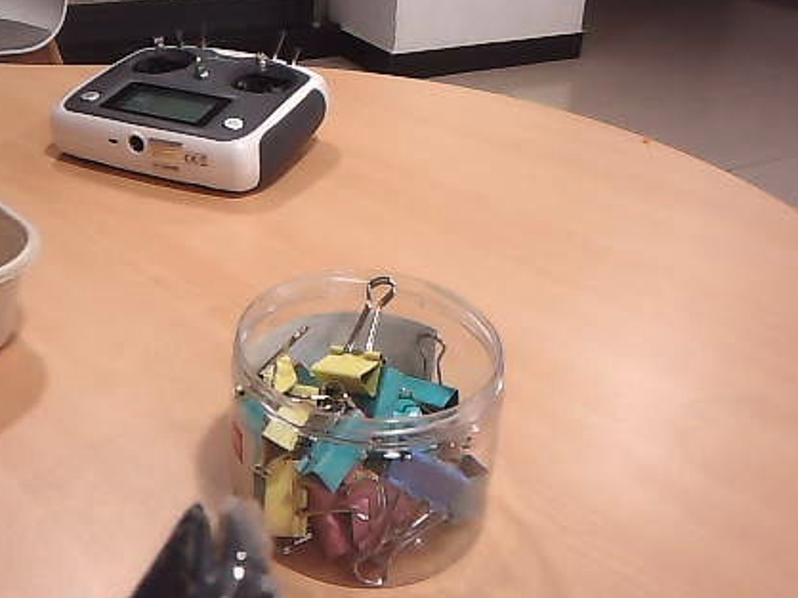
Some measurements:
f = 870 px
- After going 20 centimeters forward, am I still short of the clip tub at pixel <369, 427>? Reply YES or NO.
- NO.
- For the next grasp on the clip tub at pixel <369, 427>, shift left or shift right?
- Right.
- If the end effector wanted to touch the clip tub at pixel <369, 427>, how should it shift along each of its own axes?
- 3.2 centimeters right; 12.8 centimeters down; 13.4 centimeters forward.
